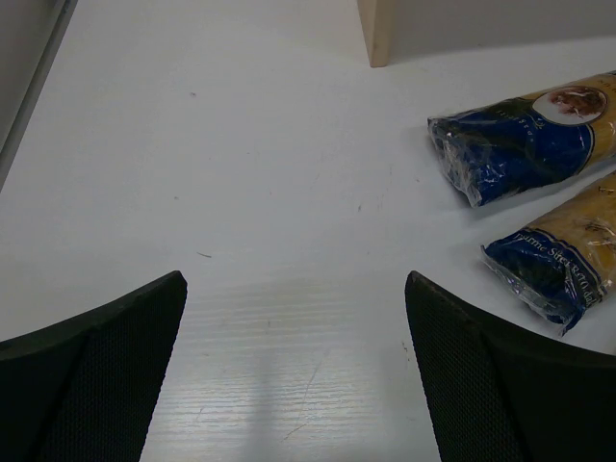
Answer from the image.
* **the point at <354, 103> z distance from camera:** 33 cm
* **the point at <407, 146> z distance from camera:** 30 cm
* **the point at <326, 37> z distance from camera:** 38 cm
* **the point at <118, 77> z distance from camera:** 38 cm
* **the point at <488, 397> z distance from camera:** 8 cm
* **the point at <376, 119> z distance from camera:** 32 cm
